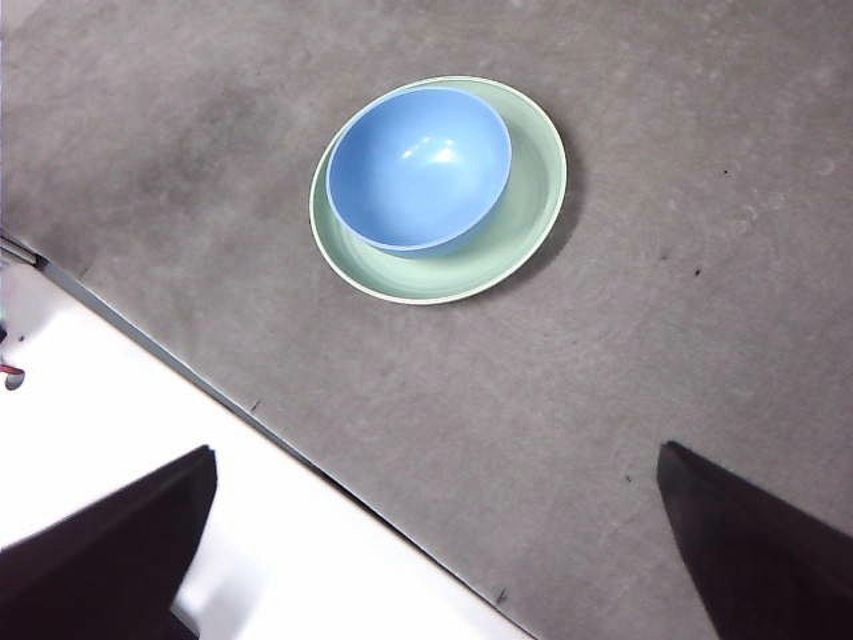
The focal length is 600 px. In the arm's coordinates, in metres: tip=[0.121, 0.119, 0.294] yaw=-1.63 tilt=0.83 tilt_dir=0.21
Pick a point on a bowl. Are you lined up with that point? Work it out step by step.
Bowl: pixel (419, 167)
Where the gripper would land if lowered straight down: (558, 550)
Error right in the picture ≈ -0.086 m
Error up in the picture ≈ 0.281 m
Picture right, in the arm's axes = (cos(yaw), sin(yaw)) = (cos(-1.63), sin(-1.63)) = (-0.059, -0.998)
Picture up, in the arm's axes = (-sin(yaw), cos(yaw)) = (0.998, -0.059)
Move = error right * picture right + error up * picture up = -0.086 * (-0.059, -0.998) + 0.281 * (0.998, -0.059) = (0.286, 0.069) m
Target = tip + move = (0.121, 0.119) + (0.286, 0.069) = (0.407, 0.188) m
Length of the move = sqrt(0.286^2 + 0.069^2) = 0.294 m
Lined up (within 0.02 m)? 0.294 >= 0.02, so no
